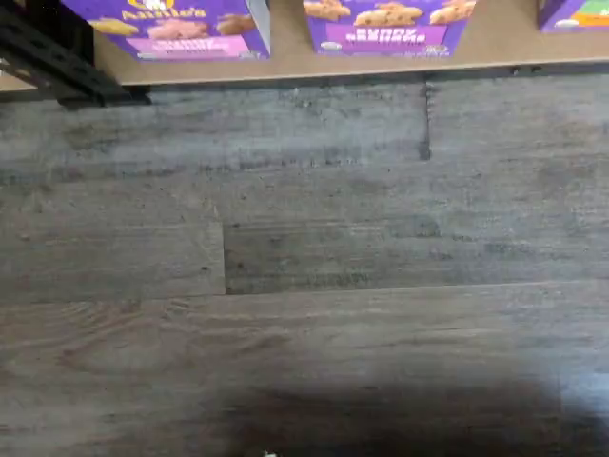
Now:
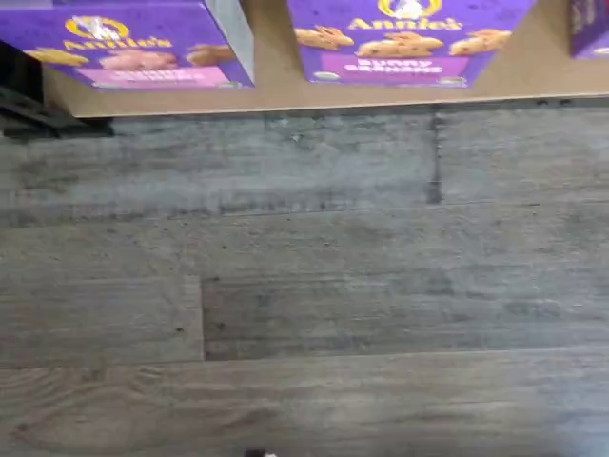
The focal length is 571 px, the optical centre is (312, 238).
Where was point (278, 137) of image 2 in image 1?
[290, 104]
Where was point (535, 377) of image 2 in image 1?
[510, 308]
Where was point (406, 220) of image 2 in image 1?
[400, 174]
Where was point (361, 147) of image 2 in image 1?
[361, 112]
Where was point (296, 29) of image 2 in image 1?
[304, 3]
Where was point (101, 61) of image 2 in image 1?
[148, 30]
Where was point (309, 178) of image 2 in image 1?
[317, 138]
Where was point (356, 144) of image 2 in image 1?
[357, 109]
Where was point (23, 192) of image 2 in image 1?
[72, 152]
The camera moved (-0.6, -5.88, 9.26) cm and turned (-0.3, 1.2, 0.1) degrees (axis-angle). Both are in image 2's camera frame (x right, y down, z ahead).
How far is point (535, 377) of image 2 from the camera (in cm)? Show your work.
Match in image 1: (510, 308)
Lens distortion: small
Without the rotation = (510, 308) rotated by (0.3, -1.2, -0.1) degrees = (497, 304)
Parallax in y = 304 - 377 = -73 px
Pixels from centre = 304 - 238 = 66 px
Depth = (focal length · move down - pixels from centre · move ahead) / parallax = (571 · (-5.88) - 66 · 9.26) / (-73) = (-3357.48 - 611.16) / (-73) = -3968.64 / (-73) = 54.4 cm
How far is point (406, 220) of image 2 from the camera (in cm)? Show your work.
Match in image 1: (400, 174)
Lens distortion: small
Without the rotation = (400, 174) rotated by (0.3, -1.2, -0.1) degrees = (388, 171)
Parallax in y = 171 - 220 = -49 px
Pixels from centre = 171 - 238 = -67 px
Depth = (focal length · move down - pixels from centre · move ahead) / parallax = (571 · (-5.88) - (-67) · 9.26) / (-49) = (-3357.48 - (-620.42)) / (-49) = -2737.06 / (-49) = 55.9 cm
